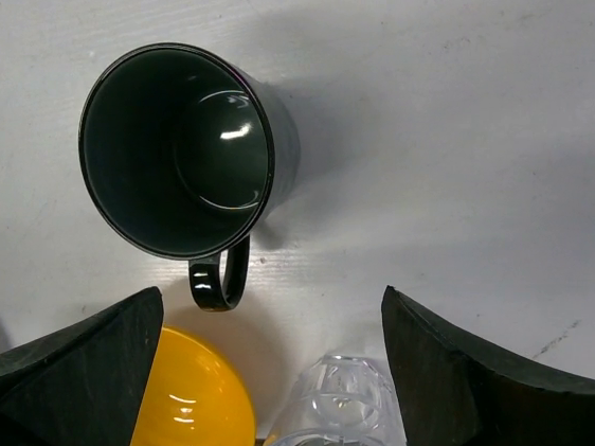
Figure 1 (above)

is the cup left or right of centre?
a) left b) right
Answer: a)
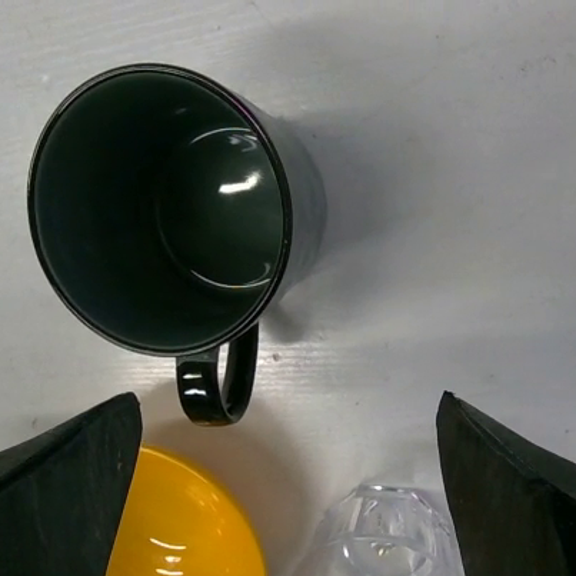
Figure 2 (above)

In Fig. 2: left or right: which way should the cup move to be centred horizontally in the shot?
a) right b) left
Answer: a)
